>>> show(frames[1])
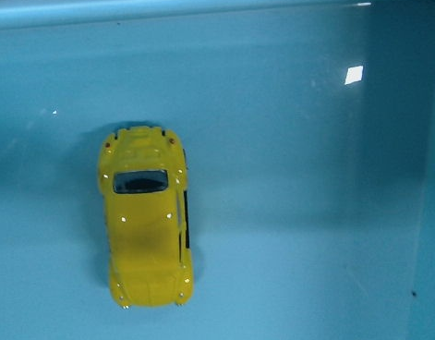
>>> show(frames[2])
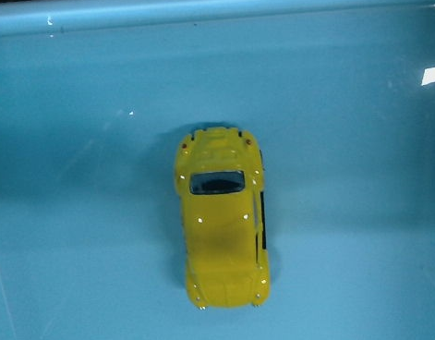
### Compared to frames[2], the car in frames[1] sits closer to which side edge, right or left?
left

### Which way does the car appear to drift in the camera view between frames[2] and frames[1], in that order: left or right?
left

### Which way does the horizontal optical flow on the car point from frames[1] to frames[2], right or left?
right

